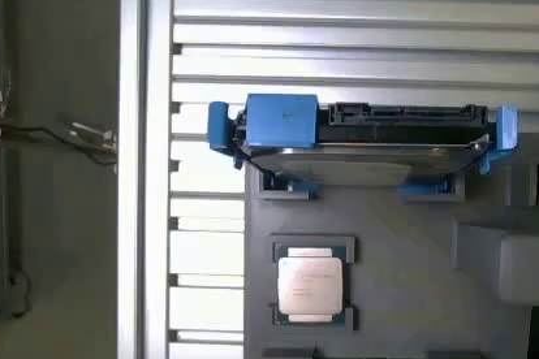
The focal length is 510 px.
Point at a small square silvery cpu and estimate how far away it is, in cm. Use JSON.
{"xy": [309, 279], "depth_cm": 33.4}
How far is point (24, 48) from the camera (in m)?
1.143
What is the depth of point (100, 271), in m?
1.193
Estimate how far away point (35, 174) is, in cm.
118.6
